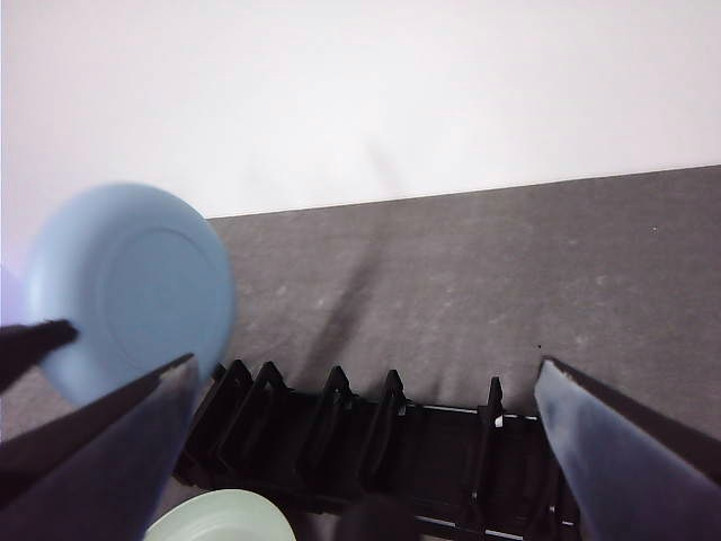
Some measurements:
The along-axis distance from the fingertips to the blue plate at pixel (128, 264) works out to 19.5 centimetres.
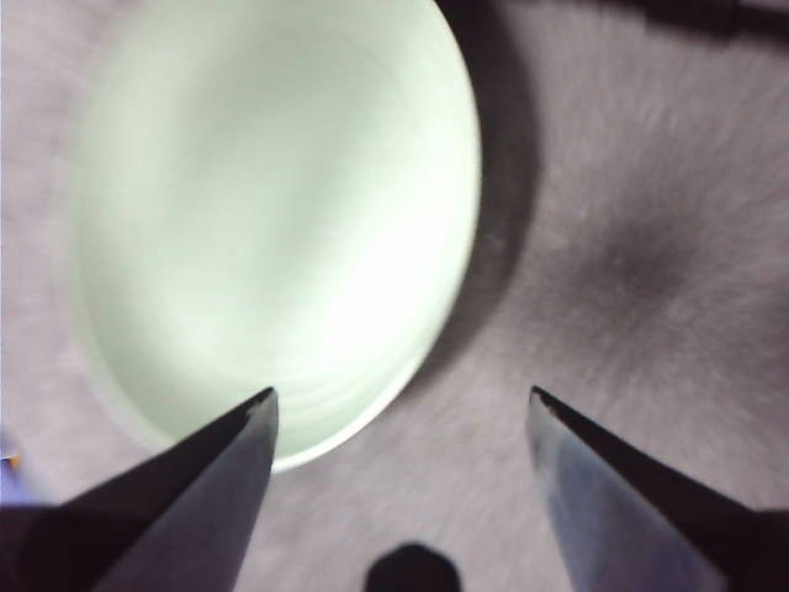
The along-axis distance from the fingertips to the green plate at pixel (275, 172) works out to 13.1 centimetres.
